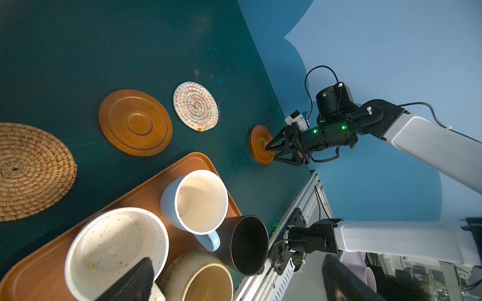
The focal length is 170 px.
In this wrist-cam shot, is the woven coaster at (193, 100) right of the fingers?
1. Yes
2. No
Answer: 2
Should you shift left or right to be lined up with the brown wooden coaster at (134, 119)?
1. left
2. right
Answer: 1
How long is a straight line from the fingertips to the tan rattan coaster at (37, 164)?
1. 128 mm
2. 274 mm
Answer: 2
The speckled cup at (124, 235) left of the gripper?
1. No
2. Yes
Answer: 2
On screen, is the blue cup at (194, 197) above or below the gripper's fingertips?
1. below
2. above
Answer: 2
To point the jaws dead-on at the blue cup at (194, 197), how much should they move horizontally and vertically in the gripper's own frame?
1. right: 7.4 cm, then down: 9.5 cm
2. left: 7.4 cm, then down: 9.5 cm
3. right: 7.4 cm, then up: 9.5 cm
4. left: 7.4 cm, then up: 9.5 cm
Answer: 2
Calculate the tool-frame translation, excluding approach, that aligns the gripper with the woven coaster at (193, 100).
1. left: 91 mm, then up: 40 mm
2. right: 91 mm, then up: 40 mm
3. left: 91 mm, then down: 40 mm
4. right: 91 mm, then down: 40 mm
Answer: 1
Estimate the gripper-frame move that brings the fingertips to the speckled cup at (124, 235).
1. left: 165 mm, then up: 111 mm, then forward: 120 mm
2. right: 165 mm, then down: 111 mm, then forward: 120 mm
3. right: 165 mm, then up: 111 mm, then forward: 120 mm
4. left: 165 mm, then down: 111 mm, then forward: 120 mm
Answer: 4
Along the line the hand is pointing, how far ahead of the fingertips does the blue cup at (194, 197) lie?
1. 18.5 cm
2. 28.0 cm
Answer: 1
